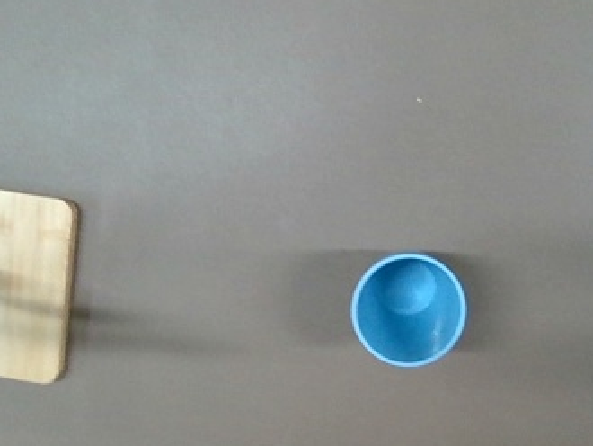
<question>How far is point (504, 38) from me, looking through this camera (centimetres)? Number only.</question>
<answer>55.3</answer>
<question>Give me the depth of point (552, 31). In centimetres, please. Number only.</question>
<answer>54.7</answer>
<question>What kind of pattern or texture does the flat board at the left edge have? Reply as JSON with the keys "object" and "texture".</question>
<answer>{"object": "board", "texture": "light wood grain"}</answer>
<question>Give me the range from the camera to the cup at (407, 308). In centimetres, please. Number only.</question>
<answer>57.5</answer>
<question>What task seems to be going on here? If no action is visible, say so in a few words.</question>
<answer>No clear action visible</answer>
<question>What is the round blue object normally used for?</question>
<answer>Holding drinks</answer>
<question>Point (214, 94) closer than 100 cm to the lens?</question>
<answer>yes</answer>
